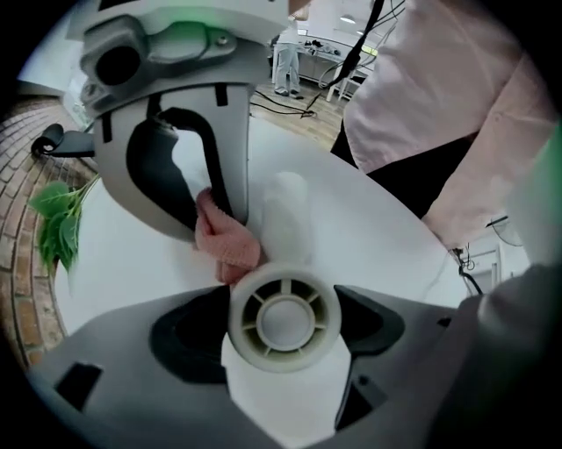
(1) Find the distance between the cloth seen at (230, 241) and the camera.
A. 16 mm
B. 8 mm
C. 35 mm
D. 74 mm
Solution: D
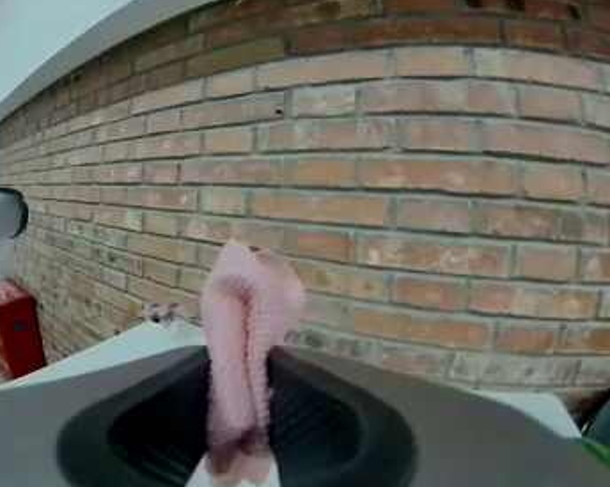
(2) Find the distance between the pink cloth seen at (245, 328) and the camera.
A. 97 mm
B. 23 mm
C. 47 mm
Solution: A
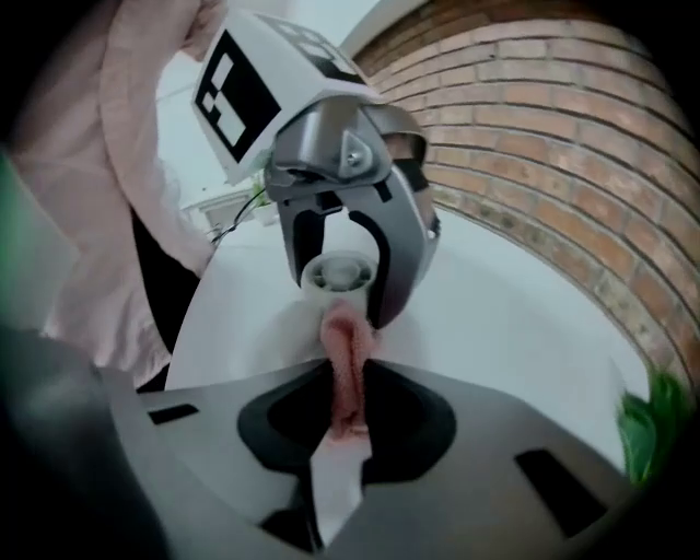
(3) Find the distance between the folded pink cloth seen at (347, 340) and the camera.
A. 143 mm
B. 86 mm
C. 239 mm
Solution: B
